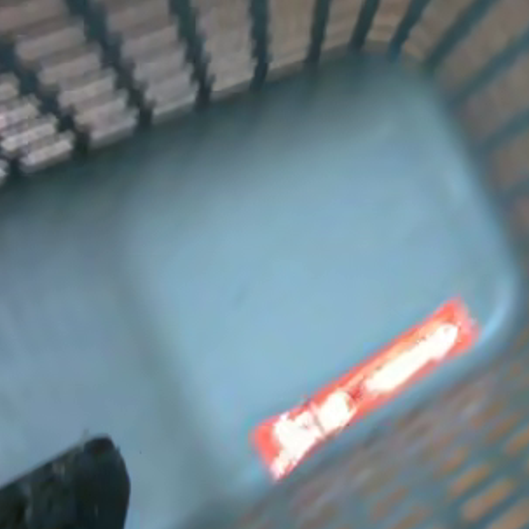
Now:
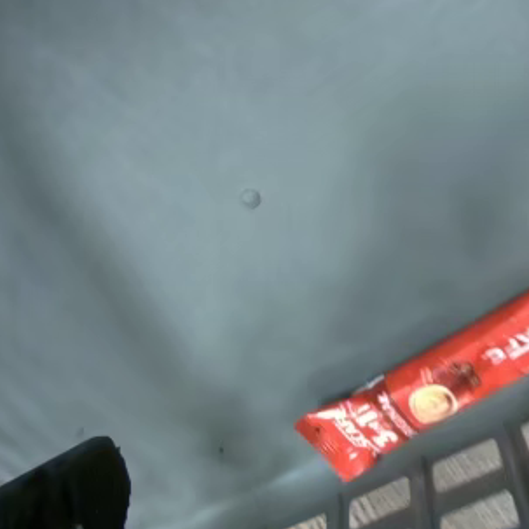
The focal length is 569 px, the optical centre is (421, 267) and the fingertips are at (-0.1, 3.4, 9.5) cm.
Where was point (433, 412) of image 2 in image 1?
[335, 420]
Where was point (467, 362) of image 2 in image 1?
[354, 387]
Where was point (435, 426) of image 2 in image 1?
[337, 430]
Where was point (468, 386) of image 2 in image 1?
[355, 401]
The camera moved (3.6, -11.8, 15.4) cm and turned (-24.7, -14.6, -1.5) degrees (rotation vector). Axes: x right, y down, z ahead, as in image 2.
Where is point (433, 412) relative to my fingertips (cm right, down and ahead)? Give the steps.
Match in image 1: (335, 420)
Lens distortion: small
With the camera's turn undone = (335, 420) rotated by (24.7, 14.6, 1.5) degrees = (483, 168)
Shift in y = 168 - 412 = -244 px
Pixels from centre = 168 - 267 = -99 px
Depth = (focal length * move down - pixels from centre * move ahead) / shift = (569 * (-11.8) - (-99) * 15.4) / (-244) = (-6714.2 - (-1524.6)) / (-244) = -5189.6 / (-244) = 21.3 cm
Right of the camera = (x - centre x) * depth / focal length = (433 - 421) * 21.3 / 569 = 0.4 cm
Down from the camera = (y - centre y) * depth / focal length = (412 - 267) * 21.3 / 569 = 5.4 cm
From the fingertips = (right, down, depth) - fingertips = (0.4, 5.4, 21.3) - (-0.1, 3.4, 9.5) = (0.5, 2.0, 11.8) cm
Is that point where the fingertips would close? no
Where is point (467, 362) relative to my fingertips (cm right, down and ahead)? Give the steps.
Match in image 1: (354, 387)
Lens distortion: small
With the camera's turn undone = (354, 387) rotated by (24.7, 14.6, 1.5) degrees = (502, 137)
Shift in y = 137 - 362 = -225 px
Pixels from centre = 137 - 267 = -130 px
Depth = (focal length * move down - pixels from centre * move ahead) / shift = (569 * (-11.8) - (-130) * 15.4) / (-225) = (-6714.2 - (-2002)) / (-225) = -4712.2 / (-225) = 20.9 cm
Right of the camera = (x - centre x) * depth / focal length = (467 - 421) * 20.9 / 569 = 1.7 cm
Down from the camera = (y - centre y) * depth / focal length = (362 - 267) * 20.9 / 569 = 3.5 cm
From the fingertips = (right, down, depth) - fingertips = (1.7, 3.5, 20.9) - (-0.1, 3.4, 9.5) = (1.8, 0.1, 11.4) cm
Is that point where the fingertips would close? no
